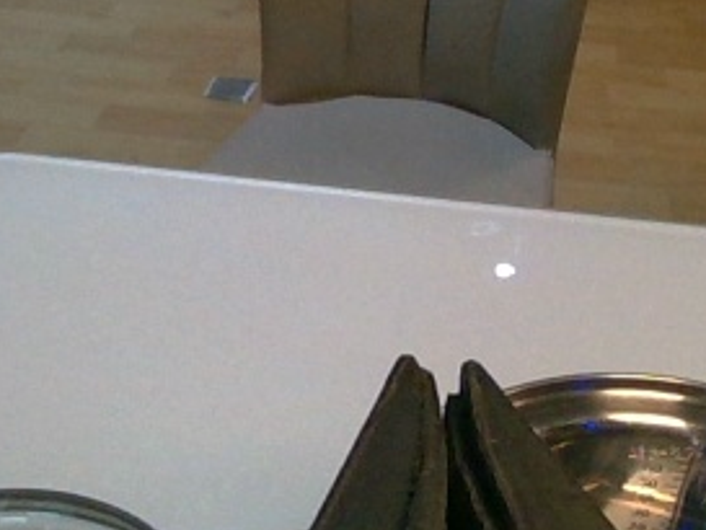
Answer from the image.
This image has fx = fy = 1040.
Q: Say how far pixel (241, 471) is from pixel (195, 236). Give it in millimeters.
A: The distance is about 231 mm.
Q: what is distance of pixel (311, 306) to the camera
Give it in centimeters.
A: Approximately 69.1 cm.
